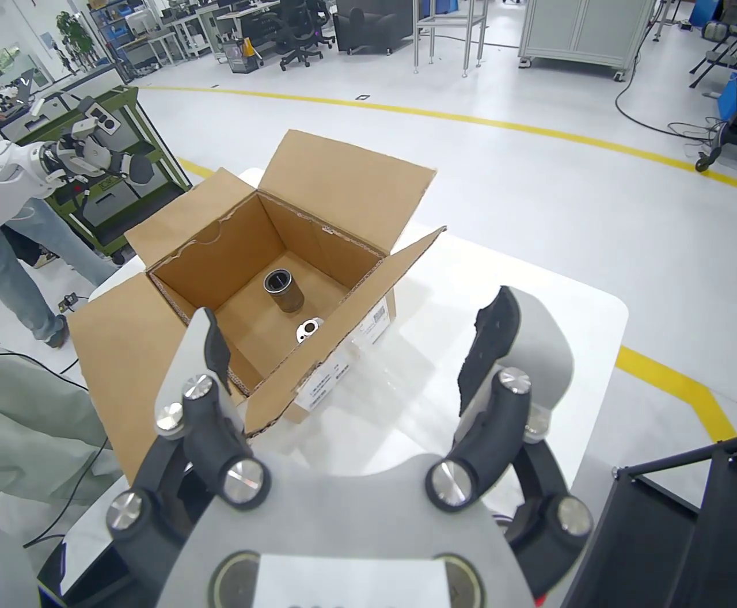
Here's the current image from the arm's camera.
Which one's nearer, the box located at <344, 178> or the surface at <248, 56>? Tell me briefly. Looks like the box located at <344, 178>.
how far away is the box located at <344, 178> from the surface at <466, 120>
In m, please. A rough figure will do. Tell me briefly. Looks like 2.3 m.
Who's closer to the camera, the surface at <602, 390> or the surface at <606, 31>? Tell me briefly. Closer: the surface at <602, 390>
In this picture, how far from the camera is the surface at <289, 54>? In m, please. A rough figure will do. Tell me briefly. 3.4 m.
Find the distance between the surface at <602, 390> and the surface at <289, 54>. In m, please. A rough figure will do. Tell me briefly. 4.7 m
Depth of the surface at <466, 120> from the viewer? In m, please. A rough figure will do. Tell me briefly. 2.1 m.
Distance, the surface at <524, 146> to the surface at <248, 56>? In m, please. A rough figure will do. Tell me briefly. It comes to 3.8 m.
